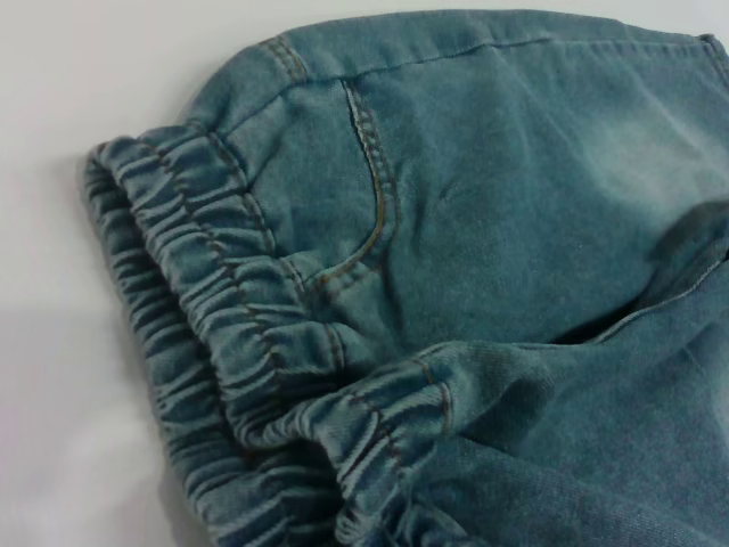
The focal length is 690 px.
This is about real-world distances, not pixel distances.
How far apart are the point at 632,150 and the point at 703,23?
233 mm

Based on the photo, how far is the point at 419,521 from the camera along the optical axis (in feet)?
0.678

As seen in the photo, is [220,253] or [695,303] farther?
[695,303]

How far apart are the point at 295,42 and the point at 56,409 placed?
0.565 feet

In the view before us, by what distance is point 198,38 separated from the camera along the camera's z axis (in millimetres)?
285

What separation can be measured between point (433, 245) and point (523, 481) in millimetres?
95

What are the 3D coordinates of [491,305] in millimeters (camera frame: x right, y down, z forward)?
(52, 11, 269)

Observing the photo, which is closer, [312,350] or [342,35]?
[312,350]

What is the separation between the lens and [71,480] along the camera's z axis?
187 mm

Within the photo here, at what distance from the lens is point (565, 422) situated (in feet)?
0.887

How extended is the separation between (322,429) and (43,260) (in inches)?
3.92

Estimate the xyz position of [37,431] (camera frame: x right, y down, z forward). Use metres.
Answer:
(-0.086, 0.042, 0.189)

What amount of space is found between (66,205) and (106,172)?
0.016 meters

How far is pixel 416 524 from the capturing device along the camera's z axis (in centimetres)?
20.6

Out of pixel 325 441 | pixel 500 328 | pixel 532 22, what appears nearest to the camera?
pixel 325 441

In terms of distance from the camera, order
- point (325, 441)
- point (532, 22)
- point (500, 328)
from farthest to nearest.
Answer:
1. point (532, 22)
2. point (500, 328)
3. point (325, 441)

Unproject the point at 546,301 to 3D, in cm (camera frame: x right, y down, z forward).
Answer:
(7.8, 1.0, 28.6)

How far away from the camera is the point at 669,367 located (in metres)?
0.313

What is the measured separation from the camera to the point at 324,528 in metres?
0.195

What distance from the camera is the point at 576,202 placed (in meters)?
0.340

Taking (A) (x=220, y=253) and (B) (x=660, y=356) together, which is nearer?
(A) (x=220, y=253)

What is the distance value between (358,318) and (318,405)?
4.8cm

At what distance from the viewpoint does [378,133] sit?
0.978 feet
